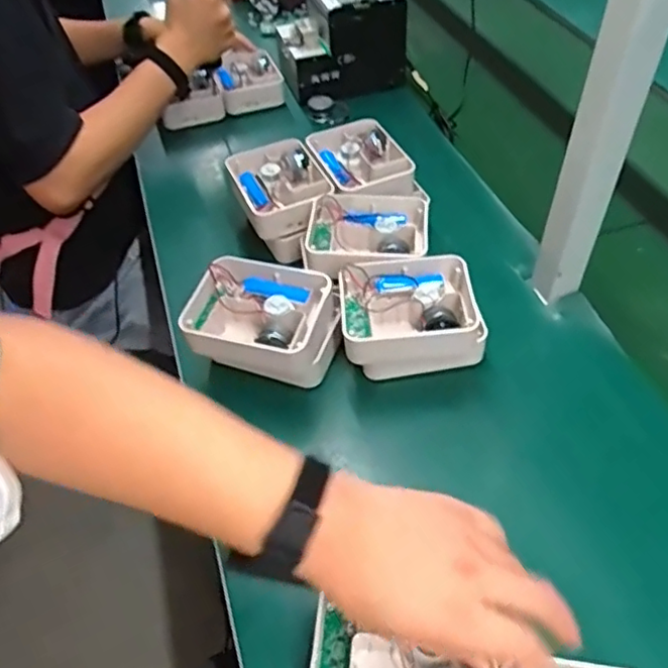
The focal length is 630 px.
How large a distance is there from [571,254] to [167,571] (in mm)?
878

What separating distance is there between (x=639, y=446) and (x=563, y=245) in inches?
8.33

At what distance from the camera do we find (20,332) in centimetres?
40.5

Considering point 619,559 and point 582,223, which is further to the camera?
point 582,223

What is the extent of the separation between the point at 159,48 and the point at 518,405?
0.647 meters

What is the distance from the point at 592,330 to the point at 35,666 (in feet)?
3.299

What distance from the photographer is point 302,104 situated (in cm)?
101.0

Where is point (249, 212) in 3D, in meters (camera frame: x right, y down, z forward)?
(-0.097, -0.141, 0.734)

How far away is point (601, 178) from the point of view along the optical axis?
586mm

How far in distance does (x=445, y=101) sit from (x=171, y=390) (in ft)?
2.522

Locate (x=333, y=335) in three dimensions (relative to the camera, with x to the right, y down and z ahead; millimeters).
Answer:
(0, 1, 637)

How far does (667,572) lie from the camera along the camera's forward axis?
534 mm

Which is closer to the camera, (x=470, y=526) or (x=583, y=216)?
(x=470, y=526)

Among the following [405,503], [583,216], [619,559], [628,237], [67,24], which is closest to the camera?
[405,503]

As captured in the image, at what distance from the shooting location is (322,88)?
99.0 cm

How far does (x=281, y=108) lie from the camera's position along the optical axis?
3.321 feet

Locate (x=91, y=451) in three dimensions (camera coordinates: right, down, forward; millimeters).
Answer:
(-148, 72, 402)

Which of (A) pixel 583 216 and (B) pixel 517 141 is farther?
(B) pixel 517 141

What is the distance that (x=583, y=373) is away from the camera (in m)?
0.639

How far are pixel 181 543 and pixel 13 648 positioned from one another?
0.936ft

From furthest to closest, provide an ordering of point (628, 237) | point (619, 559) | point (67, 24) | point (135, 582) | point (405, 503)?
point (135, 582) → point (67, 24) → point (628, 237) → point (619, 559) → point (405, 503)

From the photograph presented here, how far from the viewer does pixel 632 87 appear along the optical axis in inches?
20.26

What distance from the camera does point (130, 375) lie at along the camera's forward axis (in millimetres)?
412
